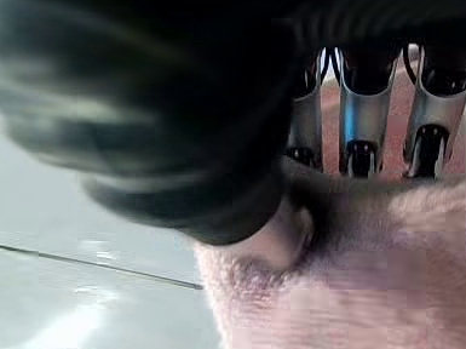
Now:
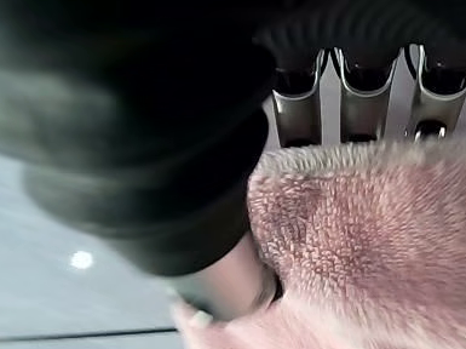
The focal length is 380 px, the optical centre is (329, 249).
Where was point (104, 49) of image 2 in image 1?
on the gripper
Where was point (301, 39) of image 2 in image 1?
on the gripper
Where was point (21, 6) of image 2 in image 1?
on the gripper
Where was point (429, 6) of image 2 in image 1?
on the gripper
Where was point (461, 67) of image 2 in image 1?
on the gripper
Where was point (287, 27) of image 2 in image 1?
on the gripper
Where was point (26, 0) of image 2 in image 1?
on the gripper
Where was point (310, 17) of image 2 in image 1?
on the gripper
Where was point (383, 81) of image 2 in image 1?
on the gripper
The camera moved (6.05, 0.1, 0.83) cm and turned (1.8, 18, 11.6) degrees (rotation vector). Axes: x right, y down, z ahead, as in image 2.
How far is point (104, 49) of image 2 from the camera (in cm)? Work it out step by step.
Same point in image 1: it moves with the camera, so can't triangulate
Depth ≈ 4.4 cm
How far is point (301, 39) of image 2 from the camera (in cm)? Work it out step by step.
Same point in image 1: it moves with the camera, so can't triangulate
Depth ≈ 7.1 cm
